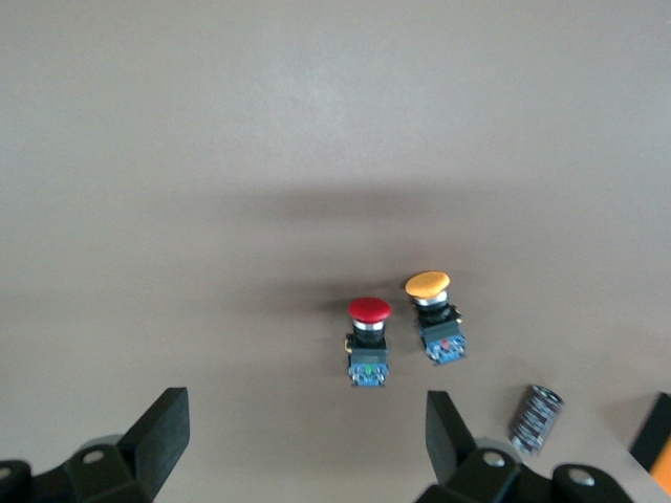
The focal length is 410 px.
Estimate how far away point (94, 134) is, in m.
0.35
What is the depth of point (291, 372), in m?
0.40
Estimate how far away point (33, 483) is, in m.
0.10
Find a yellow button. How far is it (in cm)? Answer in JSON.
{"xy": [435, 314], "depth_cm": 35.8}
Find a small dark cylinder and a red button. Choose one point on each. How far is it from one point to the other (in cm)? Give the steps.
Small dark cylinder: at (535, 416), depth ~ 38.7 cm
Red button: at (369, 342), depth ~ 36.8 cm
Offset in the image plane ~ 17.8 cm
Depth offset = 38.7 - 36.8 = 1.9 cm
Total distance = sqrt(offset in the image plane**2 + depth offset**2) = sqrt(17.8**2 + 1.9**2) = 17.9 cm
